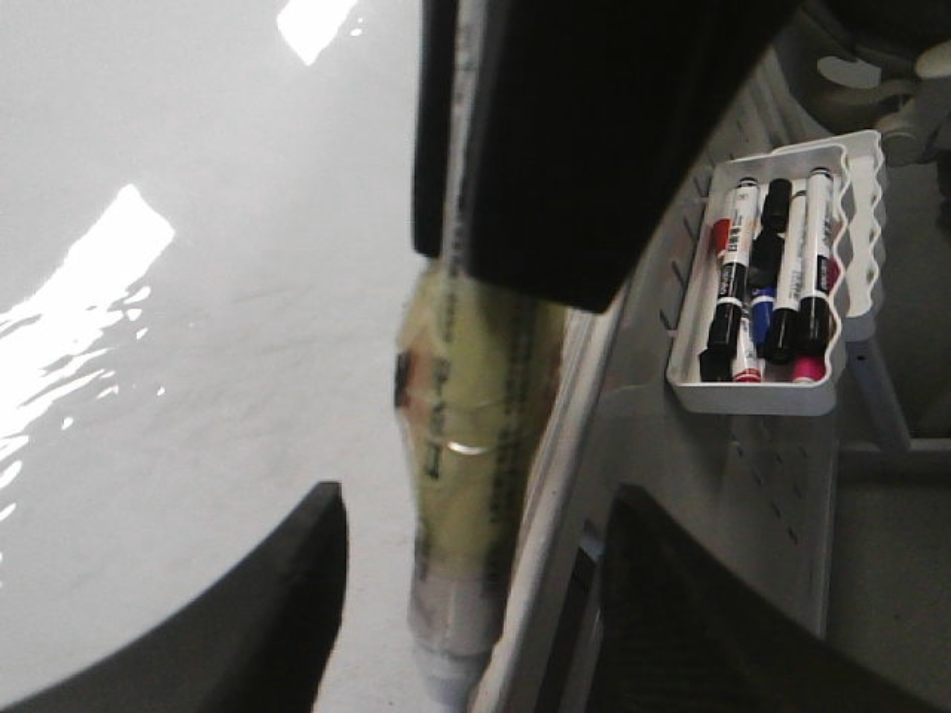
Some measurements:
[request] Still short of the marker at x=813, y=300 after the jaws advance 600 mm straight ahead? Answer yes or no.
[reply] no
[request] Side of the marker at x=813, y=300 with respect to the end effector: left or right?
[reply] right
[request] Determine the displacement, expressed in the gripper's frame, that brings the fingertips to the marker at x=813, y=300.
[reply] right 189 mm, down 57 mm, forward 284 mm
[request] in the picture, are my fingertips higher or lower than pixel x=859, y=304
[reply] lower
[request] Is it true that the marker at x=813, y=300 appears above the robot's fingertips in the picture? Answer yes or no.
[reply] yes
